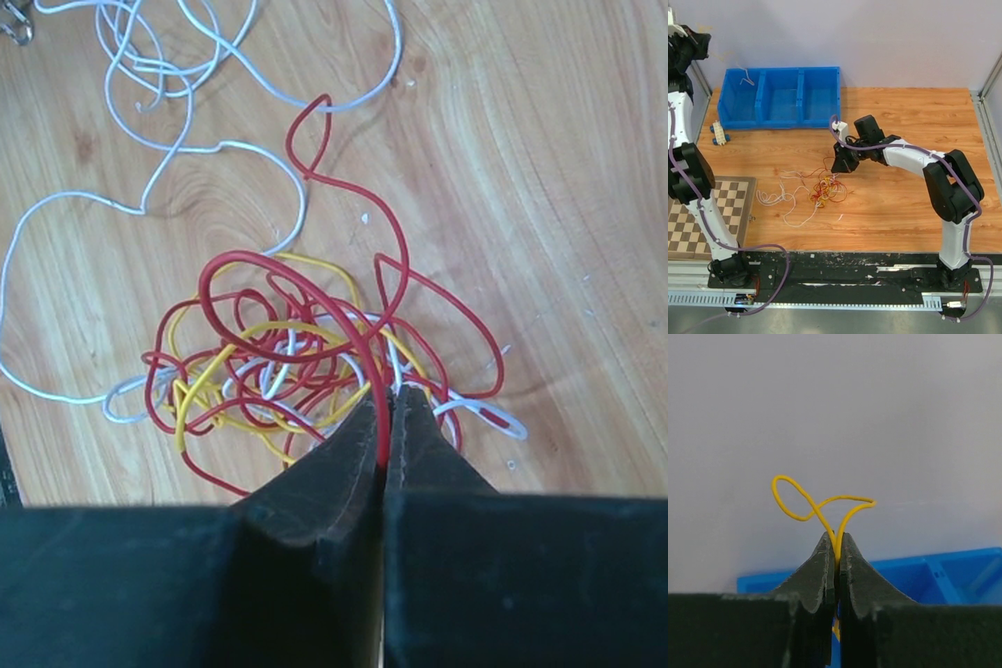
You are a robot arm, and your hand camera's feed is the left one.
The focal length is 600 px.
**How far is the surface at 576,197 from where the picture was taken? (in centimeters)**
18.4 centimeters

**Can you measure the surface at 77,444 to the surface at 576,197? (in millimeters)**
255 millimeters

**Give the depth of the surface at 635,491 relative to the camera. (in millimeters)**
174 millimeters

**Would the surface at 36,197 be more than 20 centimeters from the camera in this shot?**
yes

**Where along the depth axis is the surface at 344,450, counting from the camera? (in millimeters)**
101 millimeters

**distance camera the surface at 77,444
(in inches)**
12.1 inches

